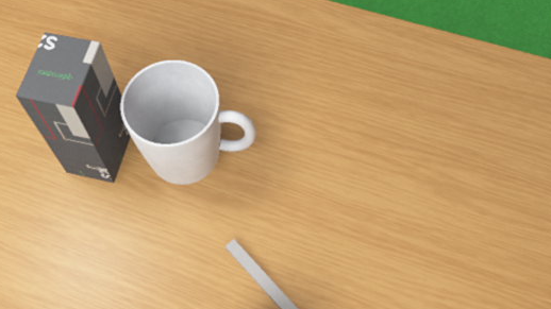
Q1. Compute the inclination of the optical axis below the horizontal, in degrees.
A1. 65

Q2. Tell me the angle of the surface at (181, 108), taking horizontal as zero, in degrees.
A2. 84

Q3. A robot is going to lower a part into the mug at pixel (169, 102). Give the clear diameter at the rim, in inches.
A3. 3

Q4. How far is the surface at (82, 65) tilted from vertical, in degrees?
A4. 89

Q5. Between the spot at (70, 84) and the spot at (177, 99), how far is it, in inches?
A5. 5

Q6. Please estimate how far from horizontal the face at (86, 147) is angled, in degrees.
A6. 90

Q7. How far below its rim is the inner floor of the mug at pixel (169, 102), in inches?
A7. 4

